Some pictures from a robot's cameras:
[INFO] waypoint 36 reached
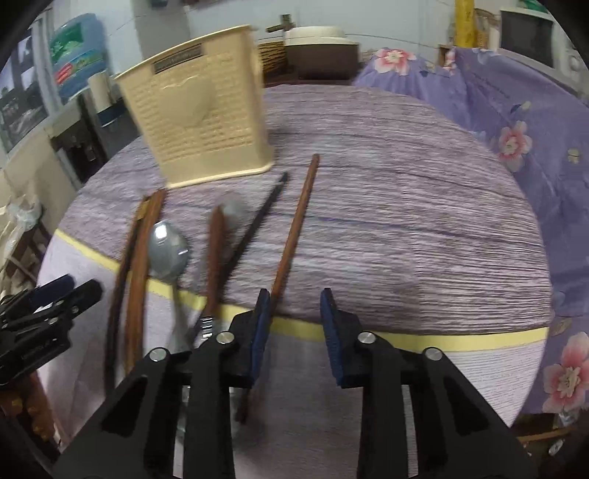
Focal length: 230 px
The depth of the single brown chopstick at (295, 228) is 17.7 centimeters.
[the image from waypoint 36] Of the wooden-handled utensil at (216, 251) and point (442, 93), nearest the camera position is the wooden-handled utensil at (216, 251).
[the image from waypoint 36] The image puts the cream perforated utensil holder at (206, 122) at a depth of 18.5 centimeters.
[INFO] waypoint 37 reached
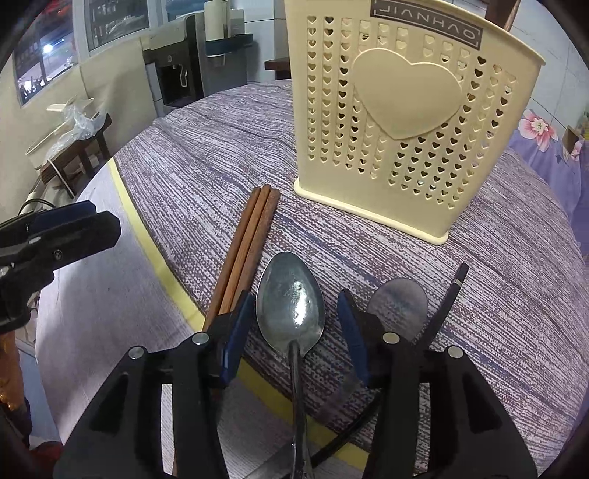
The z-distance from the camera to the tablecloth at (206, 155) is 22.4 centimeters.
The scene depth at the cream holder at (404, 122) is 9.8 centimeters.
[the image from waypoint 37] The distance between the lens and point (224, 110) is 30.2 centimeters.
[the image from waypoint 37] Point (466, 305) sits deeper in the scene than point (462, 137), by 3.2 centimeters.
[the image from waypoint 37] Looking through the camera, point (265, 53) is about 68.1 centimeters away.
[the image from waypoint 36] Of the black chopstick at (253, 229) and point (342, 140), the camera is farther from point (342, 140).
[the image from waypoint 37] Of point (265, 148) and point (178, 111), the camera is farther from point (178, 111).
